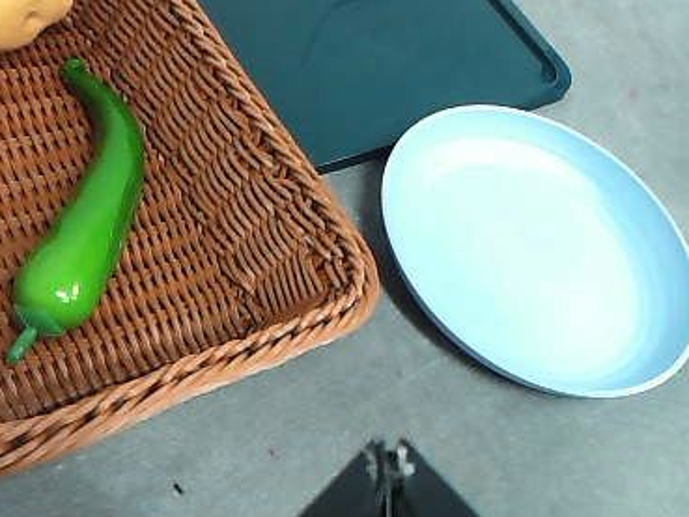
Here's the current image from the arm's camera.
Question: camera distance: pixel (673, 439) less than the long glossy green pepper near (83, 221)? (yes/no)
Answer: No

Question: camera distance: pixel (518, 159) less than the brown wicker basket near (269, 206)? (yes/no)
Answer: No

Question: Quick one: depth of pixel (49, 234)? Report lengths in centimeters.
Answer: 35.2 centimeters

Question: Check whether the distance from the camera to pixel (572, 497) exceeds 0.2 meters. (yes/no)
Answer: Yes

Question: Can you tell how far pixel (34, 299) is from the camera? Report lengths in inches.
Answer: 13.0 inches

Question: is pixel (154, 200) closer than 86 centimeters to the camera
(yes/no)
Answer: Yes

